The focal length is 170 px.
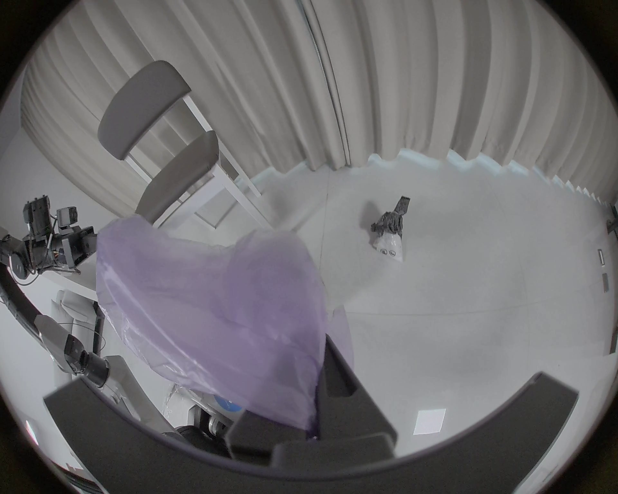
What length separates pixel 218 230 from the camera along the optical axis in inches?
34.99

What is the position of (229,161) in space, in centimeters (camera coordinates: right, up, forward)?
(-35.6, 39.3, 67.1)

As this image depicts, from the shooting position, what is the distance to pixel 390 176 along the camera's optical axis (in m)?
0.69

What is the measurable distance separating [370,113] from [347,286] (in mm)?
696

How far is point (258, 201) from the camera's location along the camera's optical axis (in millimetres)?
878

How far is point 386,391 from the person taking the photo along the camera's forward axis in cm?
36.6

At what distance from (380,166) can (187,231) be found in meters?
1.25

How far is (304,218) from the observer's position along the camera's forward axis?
2.381 feet

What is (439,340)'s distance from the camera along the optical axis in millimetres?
377

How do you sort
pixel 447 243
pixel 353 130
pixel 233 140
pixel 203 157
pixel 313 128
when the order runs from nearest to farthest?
pixel 203 157 → pixel 447 243 → pixel 353 130 → pixel 313 128 → pixel 233 140

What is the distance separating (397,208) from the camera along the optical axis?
430 mm

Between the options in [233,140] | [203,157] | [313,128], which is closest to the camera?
[203,157]

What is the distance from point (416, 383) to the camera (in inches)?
13.67

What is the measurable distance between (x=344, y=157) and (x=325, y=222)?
337mm

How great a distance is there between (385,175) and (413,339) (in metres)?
0.68

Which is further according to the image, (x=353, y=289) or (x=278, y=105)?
(x=278, y=105)

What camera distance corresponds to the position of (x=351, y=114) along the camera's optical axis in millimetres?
526

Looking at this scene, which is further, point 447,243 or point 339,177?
point 339,177

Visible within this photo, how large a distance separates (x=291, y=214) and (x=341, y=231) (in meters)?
0.25

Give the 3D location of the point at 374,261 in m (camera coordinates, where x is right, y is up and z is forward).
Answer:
(0.229, -0.050, 0.551)

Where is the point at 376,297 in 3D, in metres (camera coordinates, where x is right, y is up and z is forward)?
(0.221, -0.161, 0.499)

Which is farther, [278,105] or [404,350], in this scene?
[278,105]

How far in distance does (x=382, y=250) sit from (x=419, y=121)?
1.963 feet
